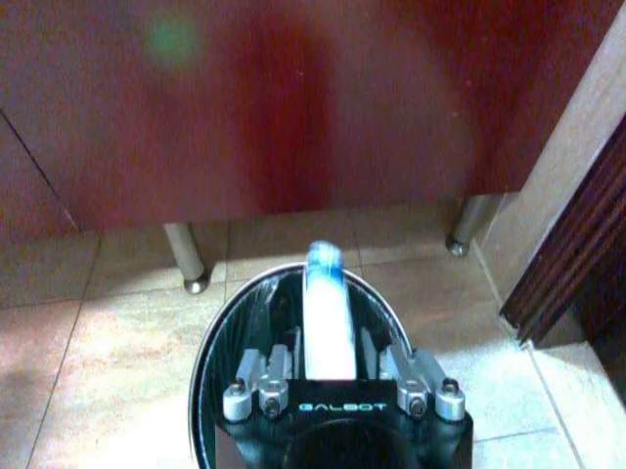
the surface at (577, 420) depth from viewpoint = 22.0 in
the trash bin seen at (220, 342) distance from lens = 11.5 in
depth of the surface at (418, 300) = 26.8 in
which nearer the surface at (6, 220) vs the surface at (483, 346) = the surface at (6, 220)
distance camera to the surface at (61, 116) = 15.8 in
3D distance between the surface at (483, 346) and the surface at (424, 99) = 15.7 in
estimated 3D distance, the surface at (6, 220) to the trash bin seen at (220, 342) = 17.3 in
